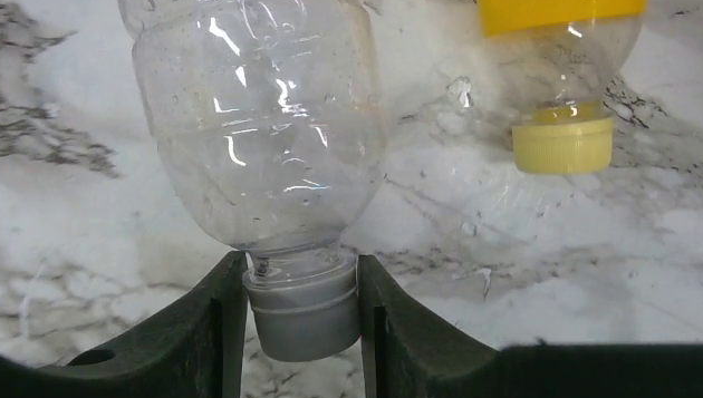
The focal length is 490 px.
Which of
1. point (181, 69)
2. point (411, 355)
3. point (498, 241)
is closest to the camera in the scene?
point (411, 355)

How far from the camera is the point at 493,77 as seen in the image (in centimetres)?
18.5

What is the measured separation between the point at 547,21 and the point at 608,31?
0.073 feet

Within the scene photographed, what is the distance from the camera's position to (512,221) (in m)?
0.191

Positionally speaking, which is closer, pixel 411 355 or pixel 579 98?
pixel 411 355

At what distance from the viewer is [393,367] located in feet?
0.244

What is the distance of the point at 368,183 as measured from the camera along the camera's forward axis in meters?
0.128

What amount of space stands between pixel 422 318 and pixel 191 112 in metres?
0.071

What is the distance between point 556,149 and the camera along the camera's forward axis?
0.155m

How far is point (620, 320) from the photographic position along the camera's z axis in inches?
7.70

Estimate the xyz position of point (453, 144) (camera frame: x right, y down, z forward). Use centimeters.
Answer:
(3.9, -2.1, 18.8)

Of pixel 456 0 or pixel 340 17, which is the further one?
pixel 456 0

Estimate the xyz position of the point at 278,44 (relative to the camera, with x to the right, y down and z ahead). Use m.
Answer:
(-0.017, -0.037, 0.114)

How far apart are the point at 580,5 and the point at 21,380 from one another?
15.1 centimetres

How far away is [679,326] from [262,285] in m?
0.170

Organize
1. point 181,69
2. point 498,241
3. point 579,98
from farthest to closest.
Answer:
point 498,241 → point 579,98 → point 181,69

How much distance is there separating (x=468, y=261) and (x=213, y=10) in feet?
0.432

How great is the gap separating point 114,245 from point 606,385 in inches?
7.70

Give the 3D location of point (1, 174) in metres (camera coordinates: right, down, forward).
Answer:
(-0.143, -0.010, 0.189)

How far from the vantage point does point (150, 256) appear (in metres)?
0.192

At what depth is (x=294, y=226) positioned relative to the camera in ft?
0.396

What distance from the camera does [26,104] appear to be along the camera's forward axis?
0.186 m

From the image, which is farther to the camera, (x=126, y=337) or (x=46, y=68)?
(x=46, y=68)
